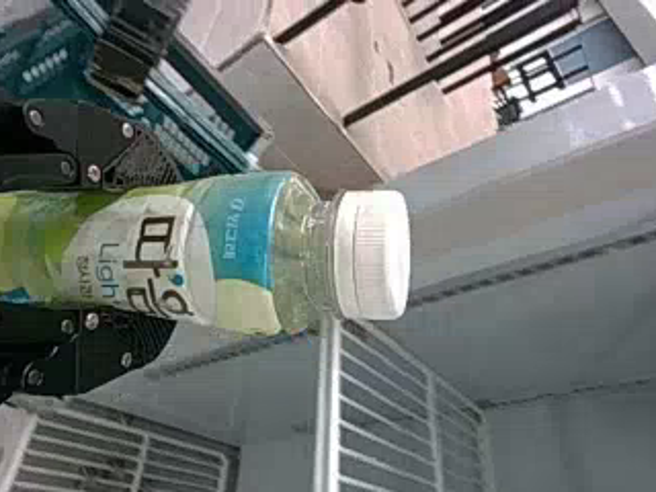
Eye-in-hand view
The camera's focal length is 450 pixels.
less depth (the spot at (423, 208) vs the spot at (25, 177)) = the spot at (25, 177)
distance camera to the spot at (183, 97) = 25 cm
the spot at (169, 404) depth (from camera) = 61 cm
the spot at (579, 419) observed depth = 51 cm
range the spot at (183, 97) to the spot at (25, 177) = 15 cm
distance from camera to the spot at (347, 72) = 132 cm
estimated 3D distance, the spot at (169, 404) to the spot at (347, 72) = 106 cm
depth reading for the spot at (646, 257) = 30 cm
